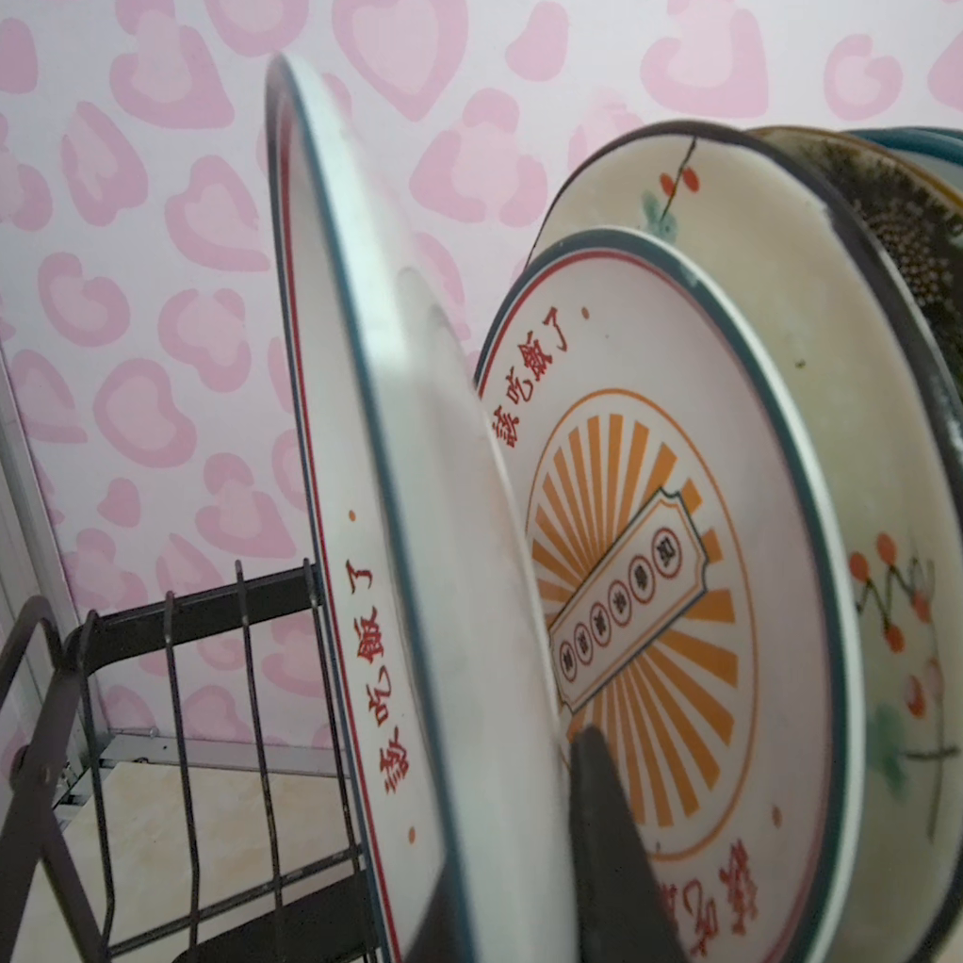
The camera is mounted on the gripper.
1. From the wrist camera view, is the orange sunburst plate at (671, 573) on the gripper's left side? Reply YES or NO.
NO
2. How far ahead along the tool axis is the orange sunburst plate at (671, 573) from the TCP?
2.0 inches
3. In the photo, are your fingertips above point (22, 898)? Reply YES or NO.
YES
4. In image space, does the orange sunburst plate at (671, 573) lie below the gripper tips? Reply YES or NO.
NO
